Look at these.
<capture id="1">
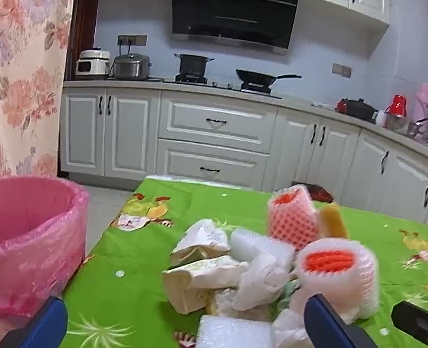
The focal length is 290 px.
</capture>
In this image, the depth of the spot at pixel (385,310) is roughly 1.0 feet.
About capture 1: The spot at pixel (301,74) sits 7.2 feet from the camera.
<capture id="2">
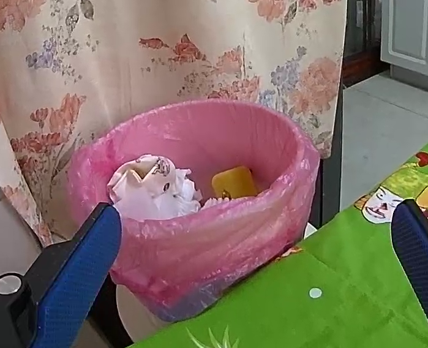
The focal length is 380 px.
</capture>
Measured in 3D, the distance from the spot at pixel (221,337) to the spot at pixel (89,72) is 1.2 feet.
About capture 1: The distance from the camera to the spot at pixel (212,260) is 1.1 feet.
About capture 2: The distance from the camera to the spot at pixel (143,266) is 1.0 feet.
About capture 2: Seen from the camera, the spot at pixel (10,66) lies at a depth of 1.3 feet.
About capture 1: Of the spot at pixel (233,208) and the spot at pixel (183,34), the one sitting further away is the spot at pixel (183,34).
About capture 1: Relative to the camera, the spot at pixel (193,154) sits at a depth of 6.2 feet.
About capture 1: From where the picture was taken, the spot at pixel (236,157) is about 6.2 feet away.
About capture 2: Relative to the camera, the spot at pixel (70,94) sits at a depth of 1.5 feet.
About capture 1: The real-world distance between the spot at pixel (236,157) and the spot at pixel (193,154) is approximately 0.9 feet.
